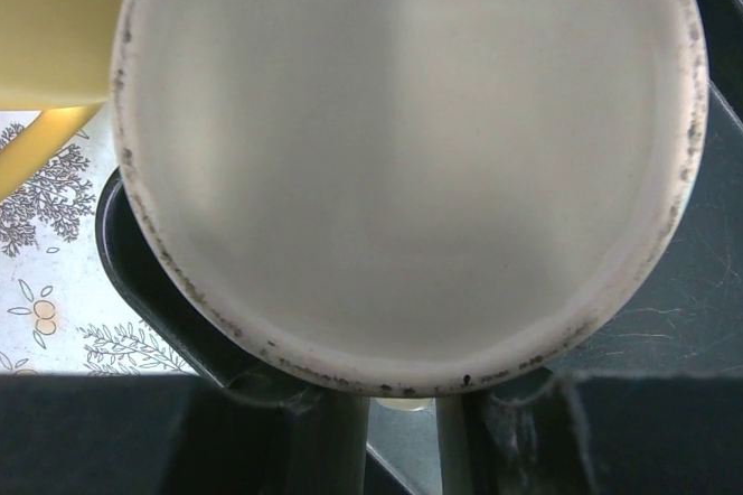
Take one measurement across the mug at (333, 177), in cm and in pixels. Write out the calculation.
True size ≈ 10.3 cm
Endpoints: (123, 177), (694, 177)
Size in the image = 694 - 123 = 571 px
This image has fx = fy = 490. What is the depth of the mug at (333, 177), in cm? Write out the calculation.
Depth = focal length * true size / size in the image = 490 * 10.3 / 571 = 8.8 cm
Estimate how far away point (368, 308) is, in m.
0.091
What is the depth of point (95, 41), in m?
0.133
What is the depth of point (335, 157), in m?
0.091
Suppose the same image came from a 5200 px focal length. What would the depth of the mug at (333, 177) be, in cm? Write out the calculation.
Depth = focal length * true size / size in the image = 5200 * 10.3 / 571 = 93.8 cm
